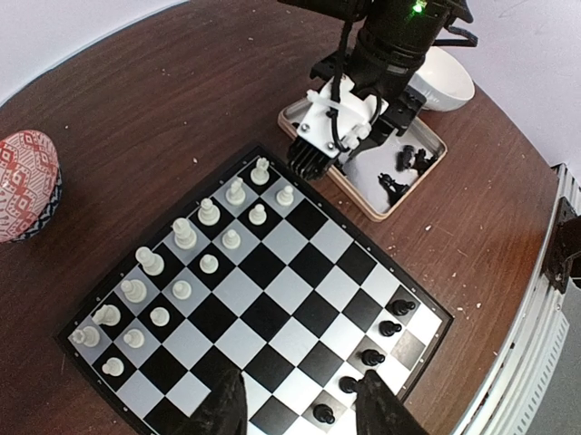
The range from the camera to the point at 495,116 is 47 cm.
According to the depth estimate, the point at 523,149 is 46 cm from the camera.
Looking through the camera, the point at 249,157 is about 30 cm away.
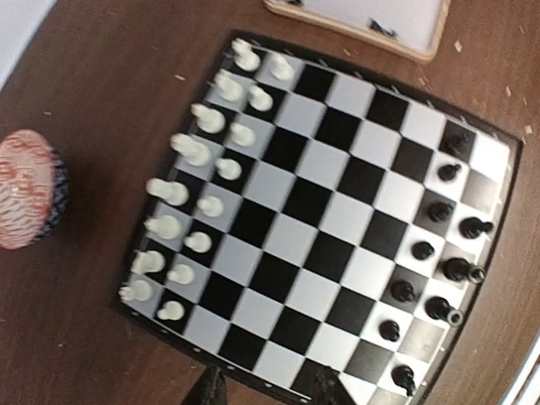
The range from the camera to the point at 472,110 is 26 cm.
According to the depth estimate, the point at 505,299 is 23 cm from the camera.
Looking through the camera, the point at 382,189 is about 25 cm away.
